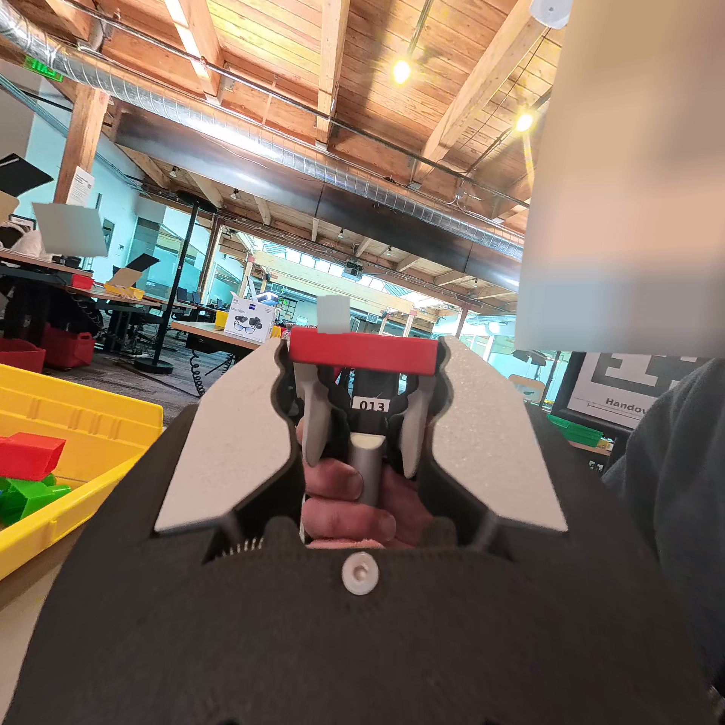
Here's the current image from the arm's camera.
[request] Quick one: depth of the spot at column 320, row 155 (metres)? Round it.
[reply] About 3.42 metres from the camera.
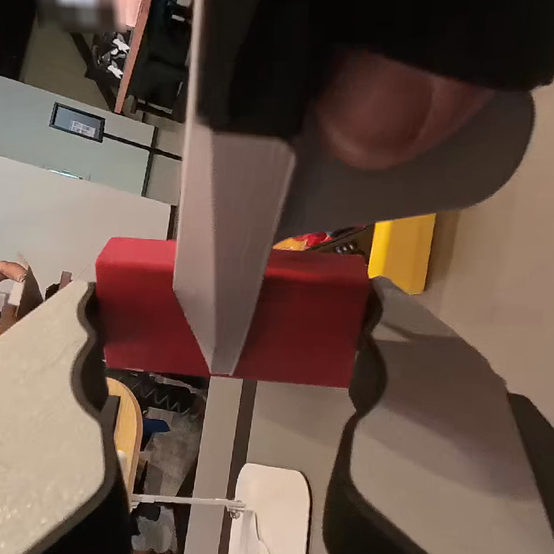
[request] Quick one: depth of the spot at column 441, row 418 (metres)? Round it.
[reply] About 0.08 metres from the camera.
